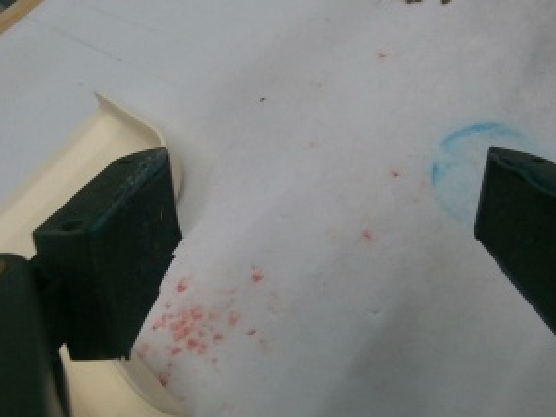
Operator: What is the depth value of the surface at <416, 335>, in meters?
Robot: approx. 0.138 m
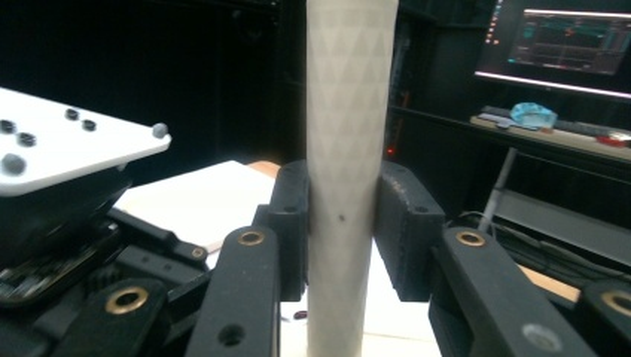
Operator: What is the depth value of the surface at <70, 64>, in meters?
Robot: approx. 0.964 m
